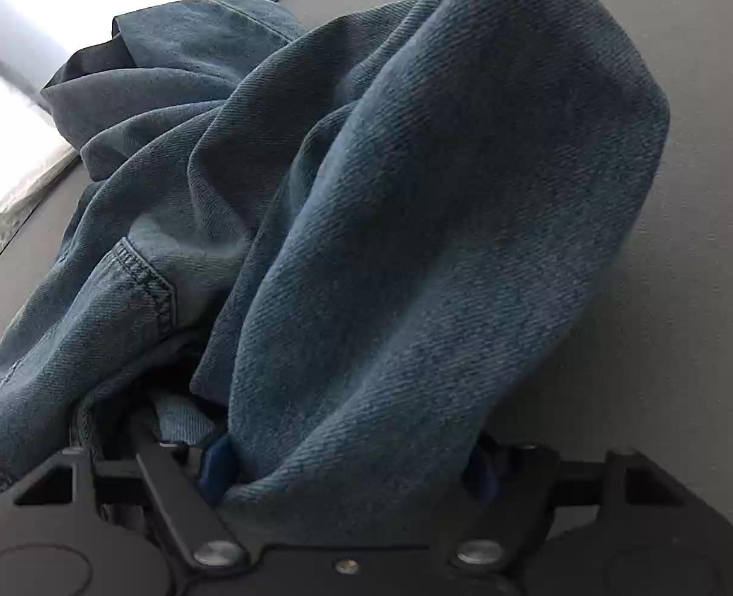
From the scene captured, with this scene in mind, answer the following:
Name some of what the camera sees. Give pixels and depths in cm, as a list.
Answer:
- jeans (403, 257): 9.8 cm

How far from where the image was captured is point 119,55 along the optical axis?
31.3cm

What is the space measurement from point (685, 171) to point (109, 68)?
43.9cm

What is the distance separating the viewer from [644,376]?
0.16 meters

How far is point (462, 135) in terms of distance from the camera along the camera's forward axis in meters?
0.09

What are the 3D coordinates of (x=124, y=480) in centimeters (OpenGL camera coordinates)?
(-5.2, -3.9, -8.0)

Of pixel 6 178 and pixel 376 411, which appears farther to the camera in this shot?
pixel 6 178

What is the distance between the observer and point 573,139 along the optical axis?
0.09 metres

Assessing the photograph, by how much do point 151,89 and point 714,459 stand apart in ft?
1.39

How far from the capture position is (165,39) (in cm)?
30.6

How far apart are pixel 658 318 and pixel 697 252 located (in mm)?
40

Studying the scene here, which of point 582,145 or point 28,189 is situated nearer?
point 582,145

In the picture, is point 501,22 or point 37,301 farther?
point 37,301

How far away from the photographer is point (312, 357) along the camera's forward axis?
107 millimetres

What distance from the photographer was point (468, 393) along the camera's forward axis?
9.2 cm

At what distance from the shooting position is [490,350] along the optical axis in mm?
92

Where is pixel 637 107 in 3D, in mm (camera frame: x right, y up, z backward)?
(61, 43, -81)

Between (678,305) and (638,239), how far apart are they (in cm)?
3.6
